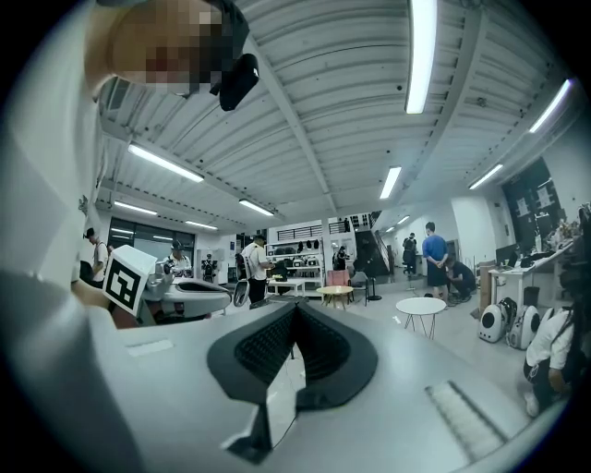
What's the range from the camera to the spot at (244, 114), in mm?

1323 mm

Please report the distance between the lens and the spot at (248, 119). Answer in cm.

141.3 cm

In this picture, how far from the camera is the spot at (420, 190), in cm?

297.2 cm

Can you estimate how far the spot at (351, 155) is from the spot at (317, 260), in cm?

310.2 cm

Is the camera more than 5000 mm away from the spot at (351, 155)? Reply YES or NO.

NO

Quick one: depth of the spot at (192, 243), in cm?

548.8 cm

